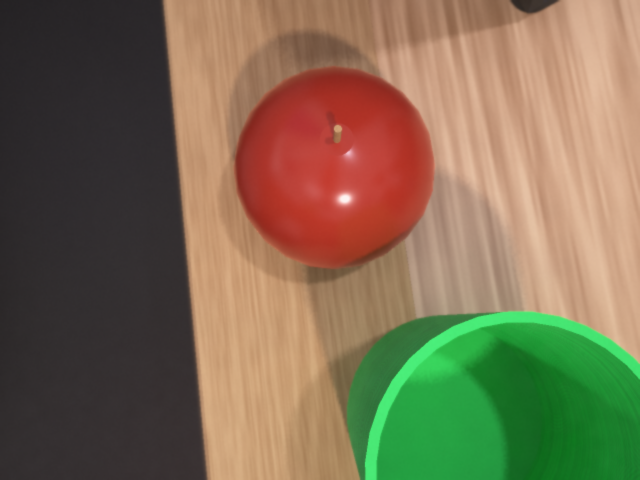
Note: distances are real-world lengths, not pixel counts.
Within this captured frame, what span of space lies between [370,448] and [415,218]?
0.089 metres

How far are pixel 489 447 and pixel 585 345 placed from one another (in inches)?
3.72

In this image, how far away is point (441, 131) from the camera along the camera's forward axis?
25.9 cm

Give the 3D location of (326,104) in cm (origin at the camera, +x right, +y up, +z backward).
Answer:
(0.2, 4.7, -18.5)

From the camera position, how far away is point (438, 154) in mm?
257

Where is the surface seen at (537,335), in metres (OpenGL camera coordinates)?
(0.075, -0.033, -0.185)

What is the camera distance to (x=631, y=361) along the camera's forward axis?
14.9 cm

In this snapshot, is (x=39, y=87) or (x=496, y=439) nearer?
(x=496, y=439)

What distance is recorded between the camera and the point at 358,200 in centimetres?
18.3

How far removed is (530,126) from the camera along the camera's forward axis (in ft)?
0.852

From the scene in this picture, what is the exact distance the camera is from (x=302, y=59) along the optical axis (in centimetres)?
26.5

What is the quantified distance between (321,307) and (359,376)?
39 mm

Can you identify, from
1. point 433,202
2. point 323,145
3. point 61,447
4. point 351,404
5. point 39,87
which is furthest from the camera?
point 39,87

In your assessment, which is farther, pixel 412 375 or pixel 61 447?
pixel 61 447

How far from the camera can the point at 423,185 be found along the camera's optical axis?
197 mm

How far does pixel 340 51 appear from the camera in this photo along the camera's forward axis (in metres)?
0.266

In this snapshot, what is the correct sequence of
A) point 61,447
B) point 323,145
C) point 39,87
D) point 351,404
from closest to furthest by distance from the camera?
point 323,145
point 351,404
point 61,447
point 39,87

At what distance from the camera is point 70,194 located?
951 millimetres

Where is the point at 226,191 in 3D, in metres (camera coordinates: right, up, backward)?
(-0.044, 0.023, -0.255)

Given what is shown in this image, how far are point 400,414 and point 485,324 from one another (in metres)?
0.101

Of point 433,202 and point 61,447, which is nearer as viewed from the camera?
point 433,202

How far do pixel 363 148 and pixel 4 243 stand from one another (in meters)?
0.944

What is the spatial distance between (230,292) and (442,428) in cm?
11.2
